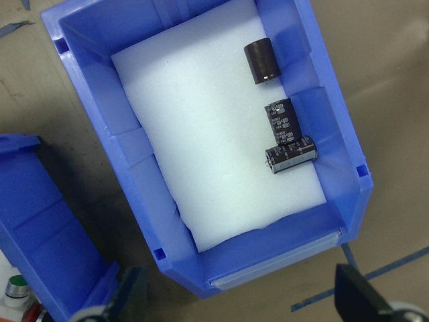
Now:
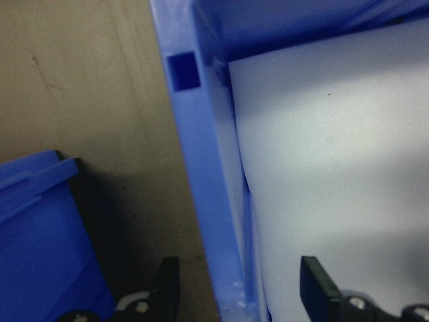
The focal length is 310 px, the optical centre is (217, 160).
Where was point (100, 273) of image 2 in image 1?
[67, 209]
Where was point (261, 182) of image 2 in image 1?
[146, 119]
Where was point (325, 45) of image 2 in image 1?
[157, 36]
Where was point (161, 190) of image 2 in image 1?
[95, 144]
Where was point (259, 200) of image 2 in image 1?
[148, 130]
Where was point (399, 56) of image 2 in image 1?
[196, 33]
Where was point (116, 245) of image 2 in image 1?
[74, 188]
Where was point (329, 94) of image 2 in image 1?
[168, 61]
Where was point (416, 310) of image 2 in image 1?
on the gripper
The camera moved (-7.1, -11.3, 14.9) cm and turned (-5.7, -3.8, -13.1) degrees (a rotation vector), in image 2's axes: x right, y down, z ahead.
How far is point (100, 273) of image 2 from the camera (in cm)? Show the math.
In image 1: (67, 209)
Lens distortion: small
With the camera's turn undone = (67, 209) rotated by (5.7, 3.8, 13.1) degrees = (89, 145)
Disparity in y = 145 - 273 = -128 px
Pixels from centre = 145 - 160 = -15 px
Depth = (focal length * move down - pixels from centre * move ahead) / disparity = (310 * (-11.3) - (-15) * 14.9) / (-128) = (-3503 - (-223.5)) / (-128) = -3279.5 / (-128) = 25.6 cm
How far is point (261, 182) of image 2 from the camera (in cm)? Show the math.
In image 1: (146, 119)
Lens distortion: small
With the camera's turn undone = (146, 119) rotated by (5.7, 3.8, 13.1) degrees = (181, 75)
Disparity in y = 75 - 182 = -107 px
Pixels from centre = 75 - 160 = -85 px
Depth = (focal length * move down - pixels from centre * move ahead) / disparity = (310 * (-11.3) - (-85) * 14.9) / (-107) = (-3503 - (-1266.5)) / (-107) = -2236.5 / (-107) = 20.9 cm
